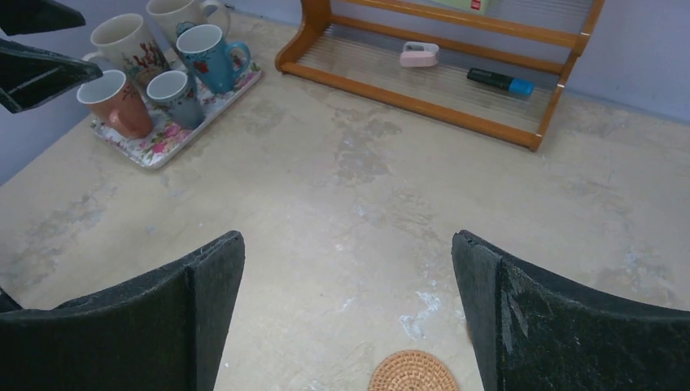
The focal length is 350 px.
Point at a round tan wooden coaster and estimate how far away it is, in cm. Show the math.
Position in the image: (410, 371)
Opposite edges: (375, 370), (447, 370)
Size in pixels = 447 − 375 = 72 px
True size ≈ 7.9 cm
Distance from the camera = focal length × true size ÷ size in pixels = 350 × 7.9 ÷ 72 = 38.4 cm
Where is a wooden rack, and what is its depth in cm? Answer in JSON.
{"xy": [341, 45], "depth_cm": 72.0}
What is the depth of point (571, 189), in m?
0.48
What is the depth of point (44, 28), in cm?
38.7
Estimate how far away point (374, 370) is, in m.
0.40
